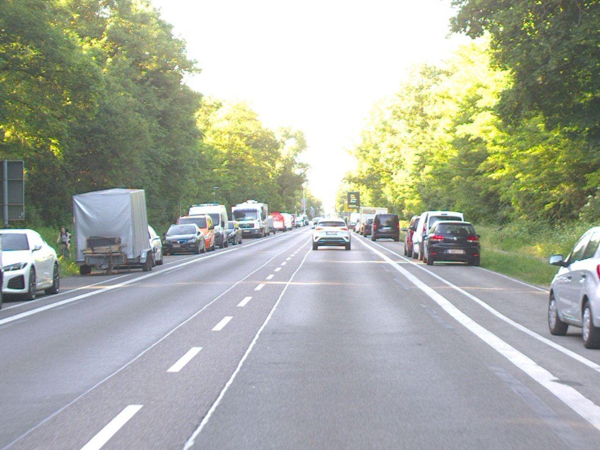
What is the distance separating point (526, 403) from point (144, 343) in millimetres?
7502

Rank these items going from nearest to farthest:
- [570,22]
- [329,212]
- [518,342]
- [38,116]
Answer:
[518,342] → [570,22] → [38,116] → [329,212]

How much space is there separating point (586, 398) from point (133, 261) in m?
35.5

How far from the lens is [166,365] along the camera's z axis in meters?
16.7

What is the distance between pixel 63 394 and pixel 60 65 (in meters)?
45.9

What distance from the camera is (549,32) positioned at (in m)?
46.2

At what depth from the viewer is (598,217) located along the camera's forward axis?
220 ft

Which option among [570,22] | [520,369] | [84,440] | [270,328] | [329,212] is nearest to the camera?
[84,440]

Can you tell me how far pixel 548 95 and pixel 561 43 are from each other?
341cm

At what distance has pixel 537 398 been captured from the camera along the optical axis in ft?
45.1

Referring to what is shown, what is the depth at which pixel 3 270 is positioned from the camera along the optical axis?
1107 inches

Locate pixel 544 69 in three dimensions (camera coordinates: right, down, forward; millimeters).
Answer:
(7128, -4519, 46979)

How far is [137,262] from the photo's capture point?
48.8 meters

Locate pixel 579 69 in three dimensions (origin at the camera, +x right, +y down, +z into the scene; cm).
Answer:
(872, -482, 5033)

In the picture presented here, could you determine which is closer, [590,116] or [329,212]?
[590,116]

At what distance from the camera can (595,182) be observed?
71194 mm

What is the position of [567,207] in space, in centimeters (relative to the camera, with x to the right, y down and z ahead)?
(1324, -88, 7963)

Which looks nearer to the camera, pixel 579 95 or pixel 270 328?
pixel 270 328

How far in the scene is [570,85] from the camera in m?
47.0

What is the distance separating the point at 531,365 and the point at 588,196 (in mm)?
55655

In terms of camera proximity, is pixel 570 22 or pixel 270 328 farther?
pixel 570 22

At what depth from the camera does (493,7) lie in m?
48.1

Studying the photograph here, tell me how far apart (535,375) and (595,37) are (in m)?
30.0
